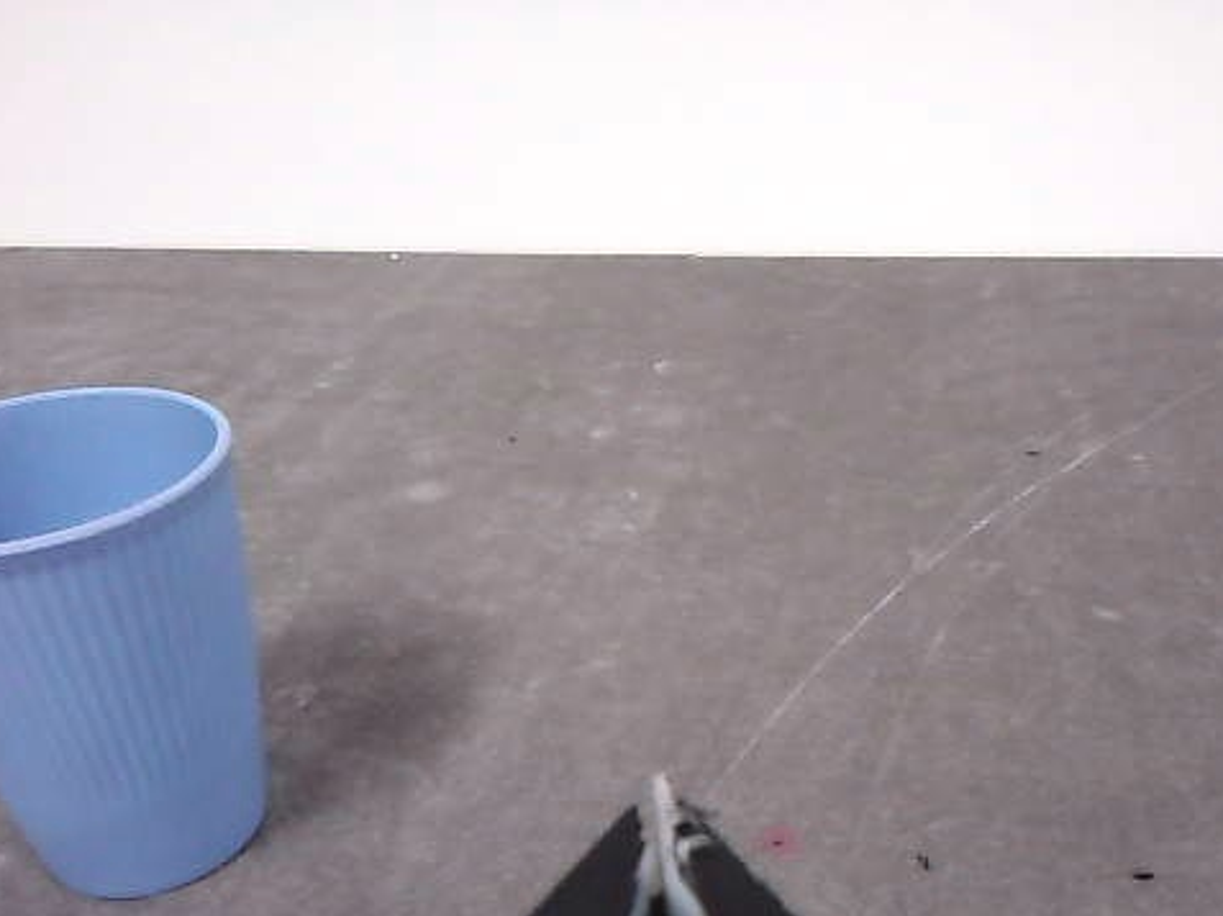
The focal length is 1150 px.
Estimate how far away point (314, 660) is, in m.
0.372
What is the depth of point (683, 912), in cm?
10.4
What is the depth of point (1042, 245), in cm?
70.1
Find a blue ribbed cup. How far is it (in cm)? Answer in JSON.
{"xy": [44, 540], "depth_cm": 22.8}
